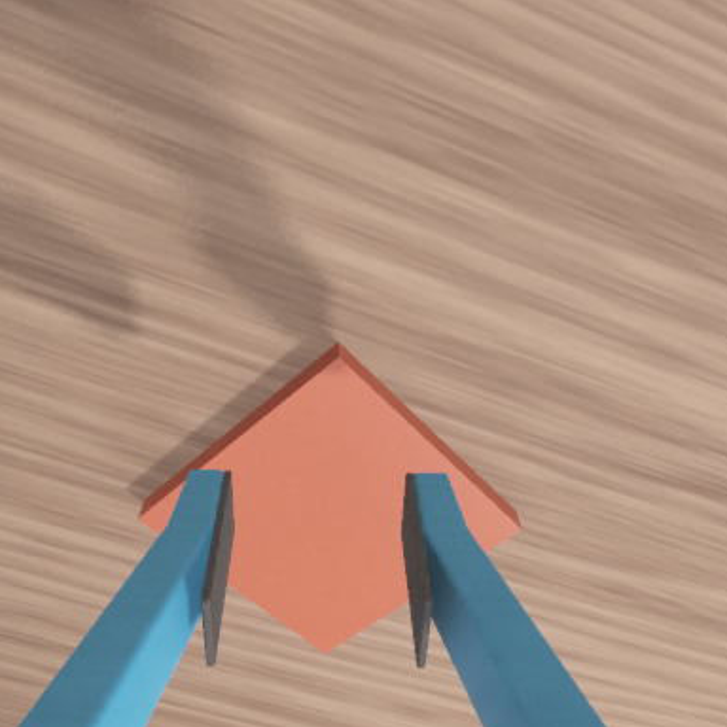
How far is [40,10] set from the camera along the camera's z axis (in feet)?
0.557

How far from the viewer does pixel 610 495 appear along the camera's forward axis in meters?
0.244

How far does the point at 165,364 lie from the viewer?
8.47 inches

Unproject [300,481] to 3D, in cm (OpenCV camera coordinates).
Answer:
(-1.9, 3.4, 22.6)

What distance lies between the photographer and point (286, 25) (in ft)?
0.570

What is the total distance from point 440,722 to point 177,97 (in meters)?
0.241

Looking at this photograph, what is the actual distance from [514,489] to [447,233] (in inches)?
3.40

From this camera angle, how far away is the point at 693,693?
293mm

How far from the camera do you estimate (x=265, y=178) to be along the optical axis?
0.190 metres

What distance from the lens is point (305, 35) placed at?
0.175 m

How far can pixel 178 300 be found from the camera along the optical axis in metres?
0.206

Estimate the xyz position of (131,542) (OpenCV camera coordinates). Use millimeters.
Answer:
(-74, 57, 247)
